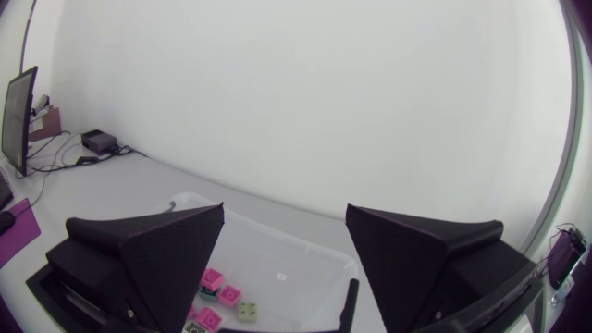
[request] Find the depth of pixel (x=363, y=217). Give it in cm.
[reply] 8.5
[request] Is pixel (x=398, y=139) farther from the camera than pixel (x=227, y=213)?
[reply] Yes
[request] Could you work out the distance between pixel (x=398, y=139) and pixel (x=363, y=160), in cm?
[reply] 11.5
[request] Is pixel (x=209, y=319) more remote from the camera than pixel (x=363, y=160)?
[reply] No
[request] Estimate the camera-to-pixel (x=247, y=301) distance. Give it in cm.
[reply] 31.1
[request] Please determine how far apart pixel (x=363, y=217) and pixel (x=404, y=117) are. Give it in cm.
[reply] 50.5
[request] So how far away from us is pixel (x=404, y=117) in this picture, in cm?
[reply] 48.9
